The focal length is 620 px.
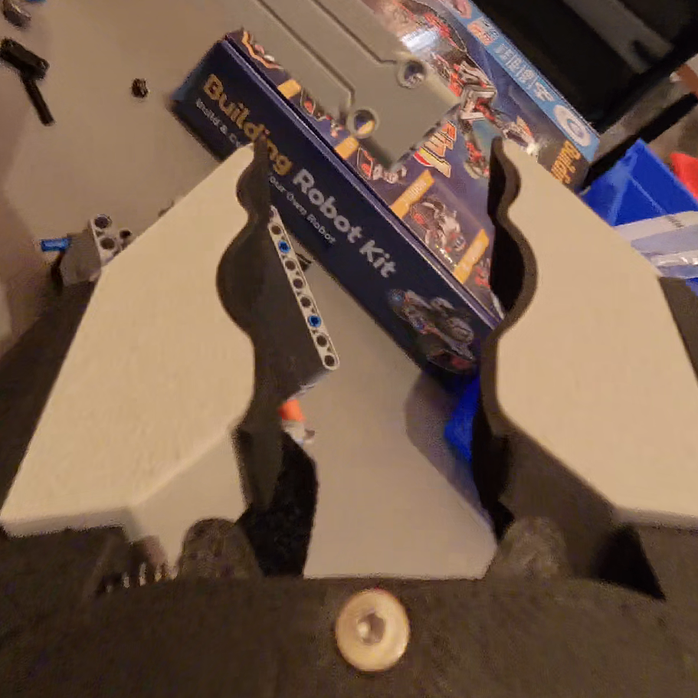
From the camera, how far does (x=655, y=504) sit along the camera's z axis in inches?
2.62

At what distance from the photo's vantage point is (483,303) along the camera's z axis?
0.32 m

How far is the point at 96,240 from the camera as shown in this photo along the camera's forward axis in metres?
0.20

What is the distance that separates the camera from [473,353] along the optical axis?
0.34 meters

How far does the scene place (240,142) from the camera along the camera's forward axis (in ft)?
1.05

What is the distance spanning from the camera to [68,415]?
7.6 cm

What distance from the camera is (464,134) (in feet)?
1.26

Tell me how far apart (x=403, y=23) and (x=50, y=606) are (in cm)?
43.0

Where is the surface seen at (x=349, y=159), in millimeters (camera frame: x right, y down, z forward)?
(1, -100, 307)

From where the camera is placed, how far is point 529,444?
0.237 ft

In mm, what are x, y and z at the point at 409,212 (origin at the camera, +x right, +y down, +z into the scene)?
(33, -74, 318)

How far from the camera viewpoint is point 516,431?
7.3cm

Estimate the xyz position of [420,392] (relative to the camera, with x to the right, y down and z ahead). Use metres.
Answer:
(0.041, 0.019, 0.356)
